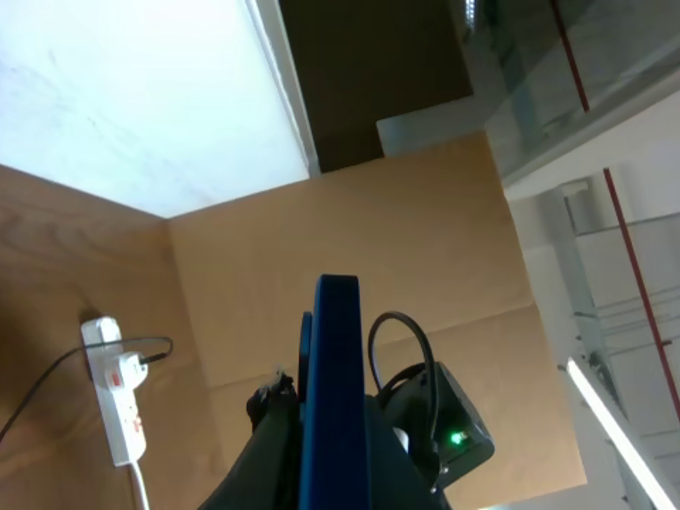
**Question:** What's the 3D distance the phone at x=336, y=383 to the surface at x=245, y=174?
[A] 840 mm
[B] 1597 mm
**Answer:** A

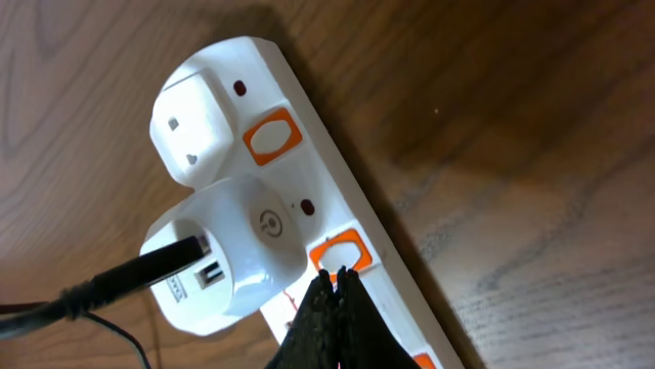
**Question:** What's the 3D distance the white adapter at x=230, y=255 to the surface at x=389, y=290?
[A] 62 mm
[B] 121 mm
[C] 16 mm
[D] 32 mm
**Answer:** A

